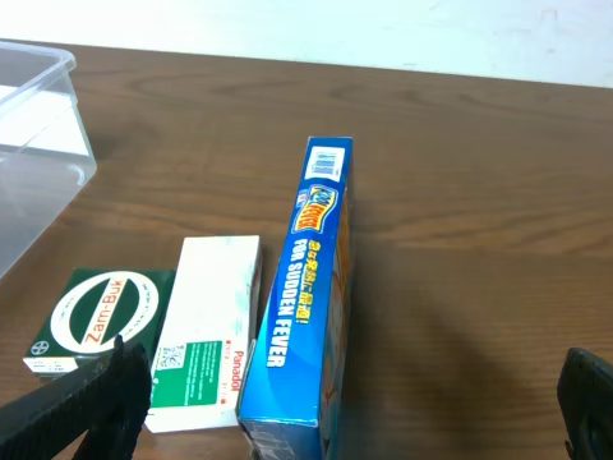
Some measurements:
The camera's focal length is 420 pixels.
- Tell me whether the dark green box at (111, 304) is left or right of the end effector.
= left
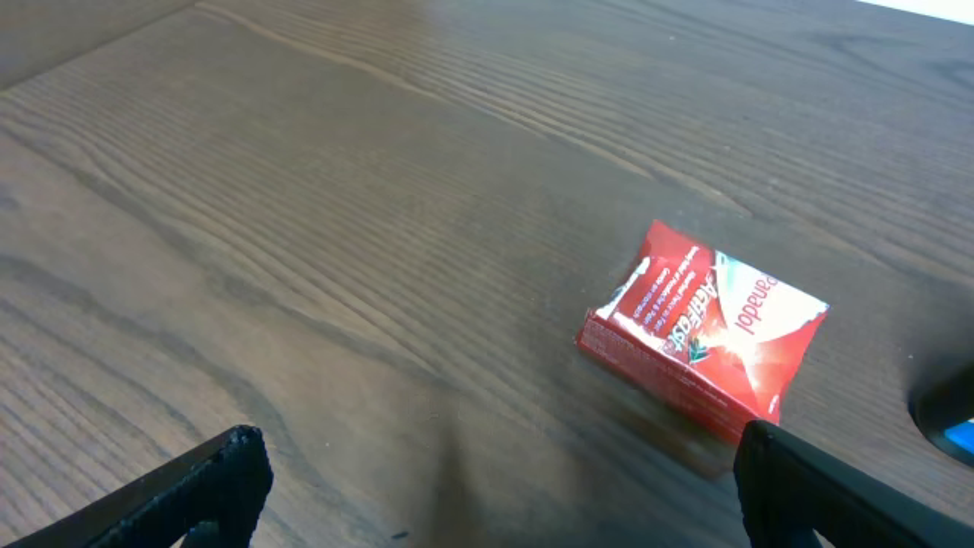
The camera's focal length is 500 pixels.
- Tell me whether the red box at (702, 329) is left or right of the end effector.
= right
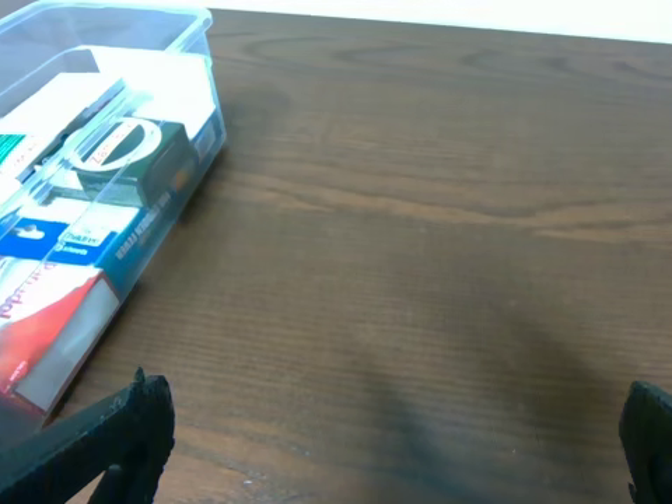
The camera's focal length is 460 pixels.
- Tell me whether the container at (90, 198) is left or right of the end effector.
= left
